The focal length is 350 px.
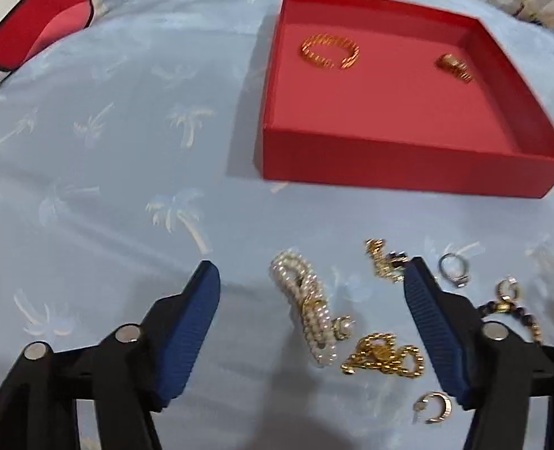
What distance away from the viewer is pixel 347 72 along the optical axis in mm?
306

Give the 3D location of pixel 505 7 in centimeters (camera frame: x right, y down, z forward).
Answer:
(37.6, -34.7, 39.2)

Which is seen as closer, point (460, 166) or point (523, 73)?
point (460, 166)

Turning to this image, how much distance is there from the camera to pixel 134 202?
21.6 cm

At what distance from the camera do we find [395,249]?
0.20 meters

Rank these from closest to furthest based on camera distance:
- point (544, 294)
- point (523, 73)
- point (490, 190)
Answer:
point (544, 294)
point (490, 190)
point (523, 73)

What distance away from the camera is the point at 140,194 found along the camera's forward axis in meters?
0.22

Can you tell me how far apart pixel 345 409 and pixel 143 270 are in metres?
0.13

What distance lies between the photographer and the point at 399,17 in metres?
0.33

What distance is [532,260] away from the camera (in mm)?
200

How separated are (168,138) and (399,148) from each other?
0.17 m

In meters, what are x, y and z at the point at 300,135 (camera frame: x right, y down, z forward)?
(0.014, -0.052, 0.196)

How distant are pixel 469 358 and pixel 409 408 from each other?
105mm

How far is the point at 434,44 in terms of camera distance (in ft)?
1.14

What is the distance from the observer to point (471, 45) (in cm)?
33.2

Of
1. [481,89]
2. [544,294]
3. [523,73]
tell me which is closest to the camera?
[544,294]

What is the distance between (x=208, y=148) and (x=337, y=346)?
165mm

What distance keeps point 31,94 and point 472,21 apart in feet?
1.69

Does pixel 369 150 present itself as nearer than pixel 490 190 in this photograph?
Yes

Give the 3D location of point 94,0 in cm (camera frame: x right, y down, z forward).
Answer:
(-26.1, -29.1, 35.1)

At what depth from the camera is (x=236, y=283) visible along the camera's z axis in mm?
190

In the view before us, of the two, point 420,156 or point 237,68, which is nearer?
point 420,156

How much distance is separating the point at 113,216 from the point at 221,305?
0.09 metres
